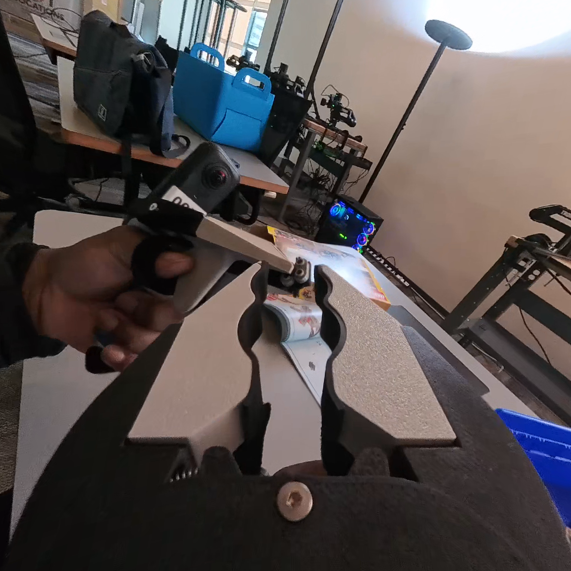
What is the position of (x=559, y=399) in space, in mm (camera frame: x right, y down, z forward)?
(1485, 616, 1558)

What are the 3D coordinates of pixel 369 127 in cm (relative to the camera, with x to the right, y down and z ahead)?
(95.7, -177.1, 339.9)

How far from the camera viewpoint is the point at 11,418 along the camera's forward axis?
2.993 ft

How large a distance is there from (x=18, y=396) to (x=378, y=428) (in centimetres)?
128.0

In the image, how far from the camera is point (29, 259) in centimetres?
20.8

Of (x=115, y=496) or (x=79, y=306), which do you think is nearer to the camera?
(x=115, y=496)

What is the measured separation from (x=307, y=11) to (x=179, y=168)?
5173 millimetres

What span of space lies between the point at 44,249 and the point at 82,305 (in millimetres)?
48

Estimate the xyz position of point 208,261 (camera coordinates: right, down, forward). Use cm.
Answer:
(-4.5, -1.4, 18.4)

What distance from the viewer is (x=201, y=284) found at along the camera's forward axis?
0.593ft

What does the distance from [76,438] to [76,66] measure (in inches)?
53.63

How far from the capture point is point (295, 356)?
17.28 inches

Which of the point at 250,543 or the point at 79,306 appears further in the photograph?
the point at 79,306

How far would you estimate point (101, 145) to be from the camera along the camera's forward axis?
881 mm

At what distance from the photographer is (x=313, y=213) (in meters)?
3.322

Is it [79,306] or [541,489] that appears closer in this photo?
[541,489]

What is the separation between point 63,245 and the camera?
0.450 metres

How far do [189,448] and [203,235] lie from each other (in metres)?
0.136

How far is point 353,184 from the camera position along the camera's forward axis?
3.358m

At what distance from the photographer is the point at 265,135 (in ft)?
4.913

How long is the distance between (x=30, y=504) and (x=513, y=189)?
9.898 feet
